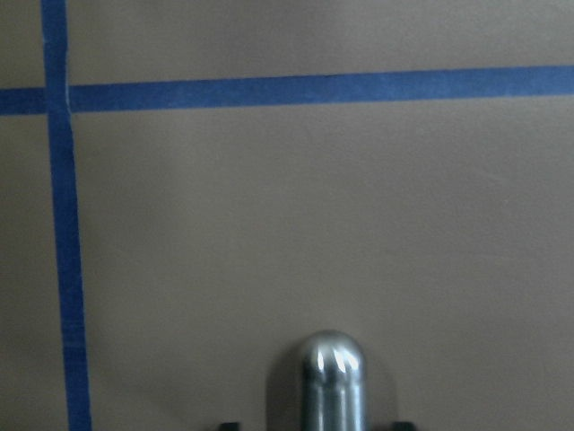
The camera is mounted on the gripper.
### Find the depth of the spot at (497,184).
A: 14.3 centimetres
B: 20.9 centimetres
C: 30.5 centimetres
A: 14.3 centimetres

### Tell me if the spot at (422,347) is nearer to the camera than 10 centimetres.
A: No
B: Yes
A: No

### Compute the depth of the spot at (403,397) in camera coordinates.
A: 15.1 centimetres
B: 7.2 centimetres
A: 15.1 centimetres

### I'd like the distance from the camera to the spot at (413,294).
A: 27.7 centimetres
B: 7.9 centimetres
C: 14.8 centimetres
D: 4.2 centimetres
C: 14.8 centimetres

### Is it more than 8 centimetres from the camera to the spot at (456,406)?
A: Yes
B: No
A: Yes

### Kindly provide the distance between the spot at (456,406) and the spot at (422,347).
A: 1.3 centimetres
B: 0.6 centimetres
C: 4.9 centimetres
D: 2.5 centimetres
D: 2.5 centimetres

